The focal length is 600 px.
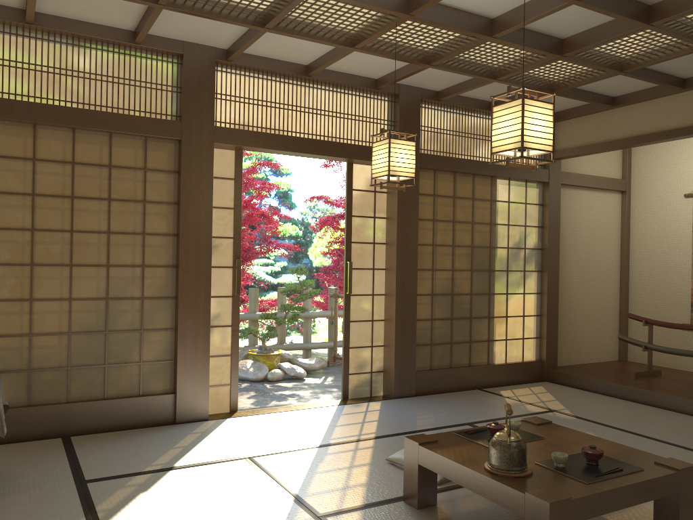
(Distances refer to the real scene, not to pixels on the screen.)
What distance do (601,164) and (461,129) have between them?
7.15 ft

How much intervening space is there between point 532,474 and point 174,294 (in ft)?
10.1

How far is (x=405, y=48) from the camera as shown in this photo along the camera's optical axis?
4640mm

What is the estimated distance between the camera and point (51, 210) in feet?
14.2

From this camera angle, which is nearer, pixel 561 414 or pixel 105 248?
pixel 105 248

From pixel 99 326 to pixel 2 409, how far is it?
136cm

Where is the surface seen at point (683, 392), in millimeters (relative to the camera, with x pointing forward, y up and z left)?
(5604, -1235, -3144)

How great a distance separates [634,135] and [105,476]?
5462 mm

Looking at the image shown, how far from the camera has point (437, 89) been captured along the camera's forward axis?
232 inches

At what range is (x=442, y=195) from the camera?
6.08 meters

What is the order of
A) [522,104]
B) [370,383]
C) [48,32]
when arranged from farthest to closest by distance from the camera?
[370,383] → [48,32] → [522,104]

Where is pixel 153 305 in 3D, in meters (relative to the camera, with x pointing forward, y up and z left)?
(4.69, -0.36, 1.51)

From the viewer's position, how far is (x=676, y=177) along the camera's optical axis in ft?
22.7

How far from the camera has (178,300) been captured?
185 inches

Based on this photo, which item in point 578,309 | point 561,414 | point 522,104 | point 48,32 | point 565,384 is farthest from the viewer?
point 578,309

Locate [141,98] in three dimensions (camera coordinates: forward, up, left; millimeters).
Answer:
(4628, 1245, 1584)

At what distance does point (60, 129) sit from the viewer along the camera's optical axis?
4.35m

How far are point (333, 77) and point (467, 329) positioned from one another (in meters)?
2.87

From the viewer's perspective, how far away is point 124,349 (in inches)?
180

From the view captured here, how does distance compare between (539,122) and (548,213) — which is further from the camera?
(548,213)

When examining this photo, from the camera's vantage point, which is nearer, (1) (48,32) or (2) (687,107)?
(1) (48,32)

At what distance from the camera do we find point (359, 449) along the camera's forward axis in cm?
412

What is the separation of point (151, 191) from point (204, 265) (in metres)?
0.69
